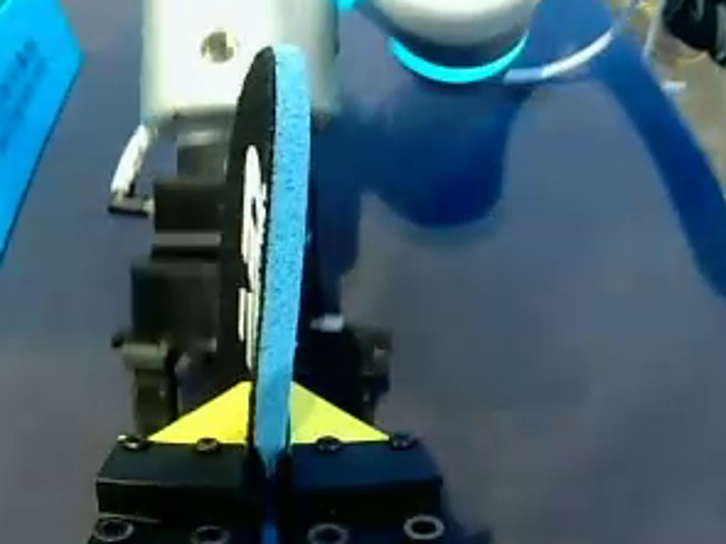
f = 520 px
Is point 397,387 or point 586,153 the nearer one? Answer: Point 397,387.
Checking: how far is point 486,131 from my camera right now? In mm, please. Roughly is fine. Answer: 428 mm.
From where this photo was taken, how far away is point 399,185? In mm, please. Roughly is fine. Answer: 401 mm.
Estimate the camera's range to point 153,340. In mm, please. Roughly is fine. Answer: 241 mm.
